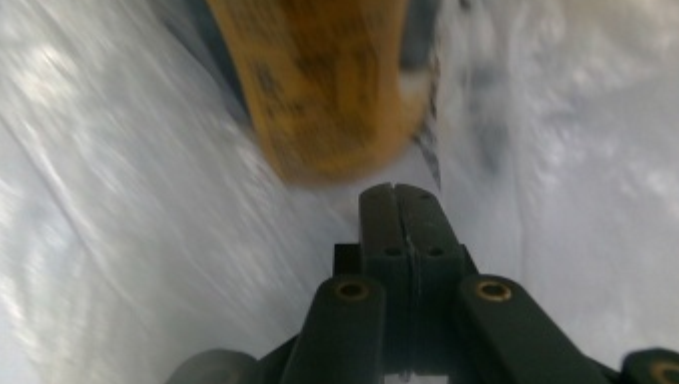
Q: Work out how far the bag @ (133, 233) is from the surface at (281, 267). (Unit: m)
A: 0.050 m
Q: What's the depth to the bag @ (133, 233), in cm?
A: 14.2 cm or so.
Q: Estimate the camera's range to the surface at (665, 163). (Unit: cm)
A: About 12.9 cm.
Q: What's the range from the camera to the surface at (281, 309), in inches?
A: 5.4 in from the camera.
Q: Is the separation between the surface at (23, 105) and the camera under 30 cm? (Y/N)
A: Y
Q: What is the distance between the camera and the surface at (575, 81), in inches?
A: Somewhere near 4.9 in.
